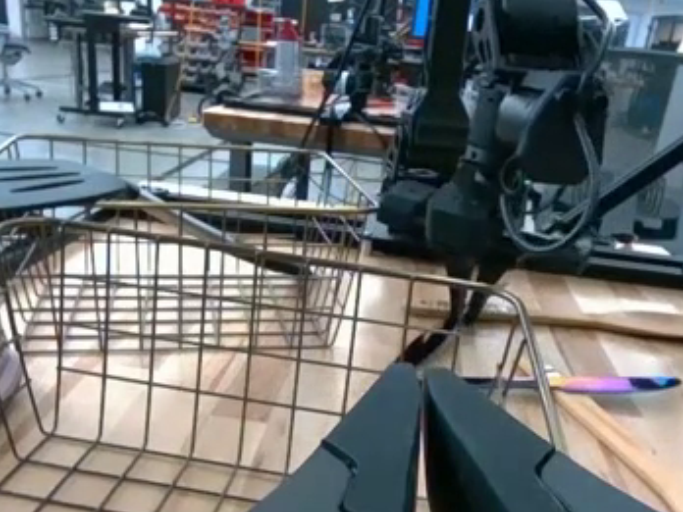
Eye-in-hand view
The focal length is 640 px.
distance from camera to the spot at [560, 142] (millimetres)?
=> 443mm
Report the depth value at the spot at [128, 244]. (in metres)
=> 0.652m
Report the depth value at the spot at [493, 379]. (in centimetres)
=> 47.7cm
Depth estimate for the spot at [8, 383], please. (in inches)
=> 15.6in
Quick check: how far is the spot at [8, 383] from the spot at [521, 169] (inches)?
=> 14.5in
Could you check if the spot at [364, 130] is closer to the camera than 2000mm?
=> yes
